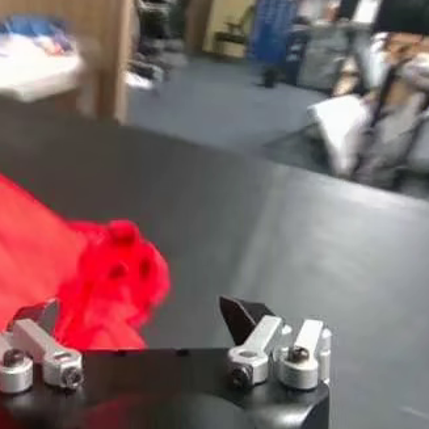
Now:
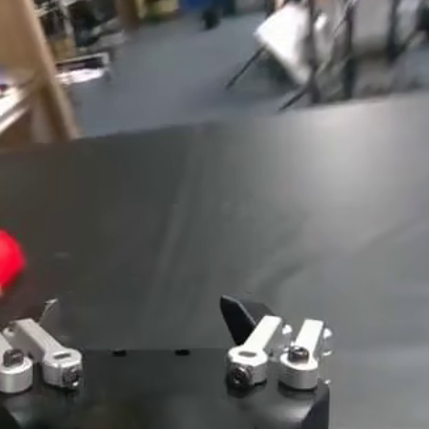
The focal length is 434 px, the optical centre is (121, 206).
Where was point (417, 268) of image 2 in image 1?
out of view
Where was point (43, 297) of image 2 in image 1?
hidden
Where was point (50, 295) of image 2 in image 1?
hidden
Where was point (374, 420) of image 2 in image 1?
out of view
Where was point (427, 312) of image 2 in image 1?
out of view
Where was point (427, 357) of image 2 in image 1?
out of view
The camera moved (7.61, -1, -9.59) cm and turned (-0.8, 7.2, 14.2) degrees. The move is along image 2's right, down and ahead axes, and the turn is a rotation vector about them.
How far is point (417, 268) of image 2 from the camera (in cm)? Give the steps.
Same point in image 1: out of view, so can't triangulate
Depth ≈ 35.3 cm
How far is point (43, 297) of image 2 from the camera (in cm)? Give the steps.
Same point in image 1: hidden, so can't triangulate
Depth ≈ 39.3 cm
